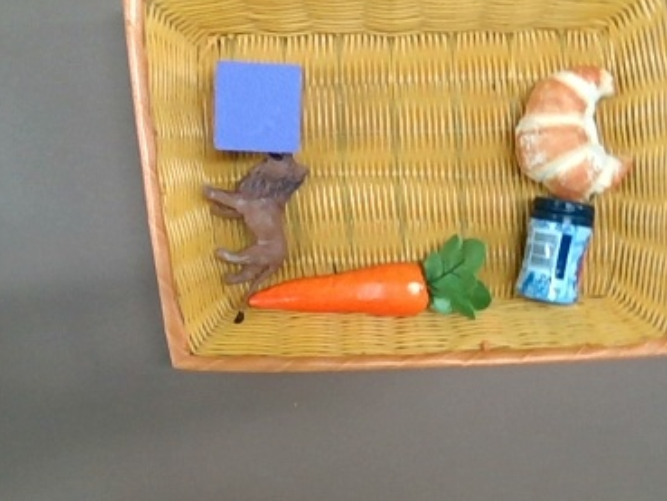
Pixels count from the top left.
With a single light equally far from each, which of the basket at [420, 56] or the purple cube at [255, 93] would shade a tinier patch of the surface behind it? The purple cube
Suppose the purple cube at [255, 93] and the basket at [420, 56] traded containers that were each made to measure. Which would end up not fitting, the purple cube at [255, 93] or the basket at [420, 56]? The basket
